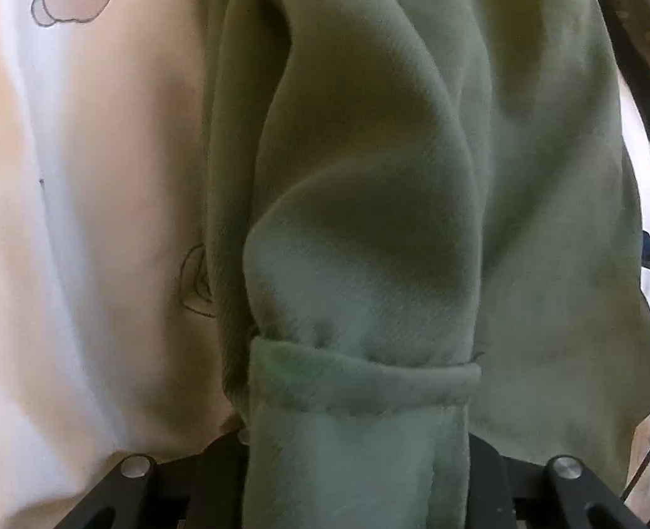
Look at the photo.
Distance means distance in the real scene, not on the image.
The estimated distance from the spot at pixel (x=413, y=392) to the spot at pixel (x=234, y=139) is 6.7 centimeters.
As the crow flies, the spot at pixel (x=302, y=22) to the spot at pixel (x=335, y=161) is 3.2 centimeters.
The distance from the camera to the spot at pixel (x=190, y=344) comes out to 8.9 centimeters.
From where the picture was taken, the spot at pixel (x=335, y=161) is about 7.2 centimeters away.
